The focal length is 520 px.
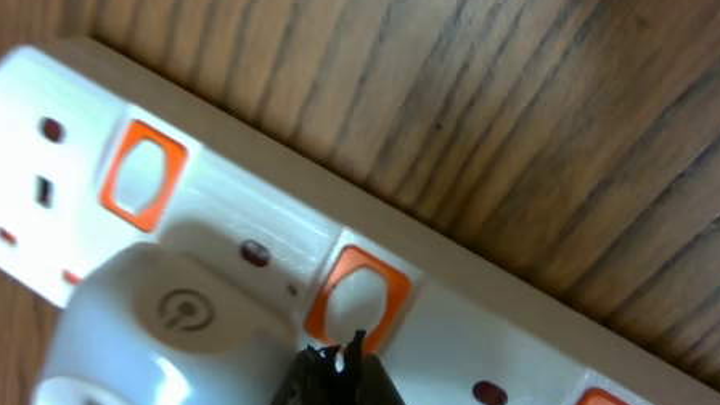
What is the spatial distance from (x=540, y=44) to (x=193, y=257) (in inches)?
3.23

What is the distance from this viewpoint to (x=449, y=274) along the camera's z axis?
10.6 centimetres

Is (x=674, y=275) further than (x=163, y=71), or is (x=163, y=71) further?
(x=163, y=71)

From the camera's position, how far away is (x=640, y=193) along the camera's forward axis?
102mm

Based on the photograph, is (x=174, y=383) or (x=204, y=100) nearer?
(x=174, y=383)

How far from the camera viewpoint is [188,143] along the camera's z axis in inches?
4.30

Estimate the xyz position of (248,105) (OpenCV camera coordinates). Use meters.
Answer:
(-0.027, -0.023, 0.122)

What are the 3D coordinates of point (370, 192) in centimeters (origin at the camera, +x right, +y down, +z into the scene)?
(0.2, -0.2, 12.1)

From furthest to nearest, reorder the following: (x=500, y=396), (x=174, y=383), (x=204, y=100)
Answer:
(x=204, y=100), (x=500, y=396), (x=174, y=383)

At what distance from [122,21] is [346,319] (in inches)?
3.52

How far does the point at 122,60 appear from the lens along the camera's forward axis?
0.124 metres

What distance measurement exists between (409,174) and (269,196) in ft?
0.103

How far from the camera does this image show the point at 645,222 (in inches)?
4.07

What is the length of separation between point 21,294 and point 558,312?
0.599 feet

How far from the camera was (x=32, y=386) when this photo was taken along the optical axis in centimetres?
21.1

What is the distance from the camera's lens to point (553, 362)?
10.0cm

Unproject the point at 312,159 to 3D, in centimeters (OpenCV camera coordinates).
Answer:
(-1.1, -1.0, 12.3)

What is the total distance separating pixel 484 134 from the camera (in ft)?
0.351

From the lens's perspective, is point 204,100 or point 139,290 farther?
point 204,100

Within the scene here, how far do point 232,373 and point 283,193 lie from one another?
0.121ft

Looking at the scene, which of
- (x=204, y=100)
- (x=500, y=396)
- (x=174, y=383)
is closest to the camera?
(x=174, y=383)

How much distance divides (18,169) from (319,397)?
0.095 metres

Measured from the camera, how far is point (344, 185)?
11.7 cm
